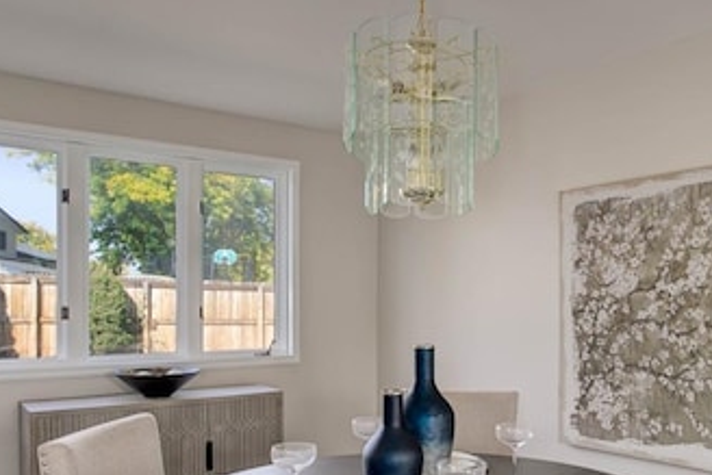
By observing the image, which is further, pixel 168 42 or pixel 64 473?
pixel 168 42

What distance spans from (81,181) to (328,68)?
57.7 inches

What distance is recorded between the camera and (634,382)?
2737 millimetres

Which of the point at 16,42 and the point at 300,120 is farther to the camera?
the point at 300,120

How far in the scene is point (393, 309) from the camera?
4430mm

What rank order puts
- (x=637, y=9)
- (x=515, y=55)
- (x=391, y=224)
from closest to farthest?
(x=637, y=9)
(x=515, y=55)
(x=391, y=224)

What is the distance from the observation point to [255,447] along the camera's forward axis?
142 inches

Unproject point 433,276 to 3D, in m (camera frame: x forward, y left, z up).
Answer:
(4.09, -0.48, -0.25)

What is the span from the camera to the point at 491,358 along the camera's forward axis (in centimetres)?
356

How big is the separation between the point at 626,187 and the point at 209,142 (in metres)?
2.40

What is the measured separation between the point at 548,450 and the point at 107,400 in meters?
2.22

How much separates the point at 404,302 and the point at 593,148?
1.69 meters

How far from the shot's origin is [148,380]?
11.5 feet

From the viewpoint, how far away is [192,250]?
406cm

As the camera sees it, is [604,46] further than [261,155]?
No

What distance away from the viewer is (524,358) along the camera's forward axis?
335cm

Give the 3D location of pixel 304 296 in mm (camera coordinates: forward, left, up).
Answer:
(4334, 302, -386)

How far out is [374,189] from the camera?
2.18 meters

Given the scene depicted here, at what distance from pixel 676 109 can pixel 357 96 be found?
1491 mm

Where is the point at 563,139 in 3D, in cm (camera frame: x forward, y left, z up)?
(327, -103, 48)

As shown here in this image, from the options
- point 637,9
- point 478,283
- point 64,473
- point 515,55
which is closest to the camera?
point 64,473

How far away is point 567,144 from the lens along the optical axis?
325 cm

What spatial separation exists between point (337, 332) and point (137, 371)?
4.21ft
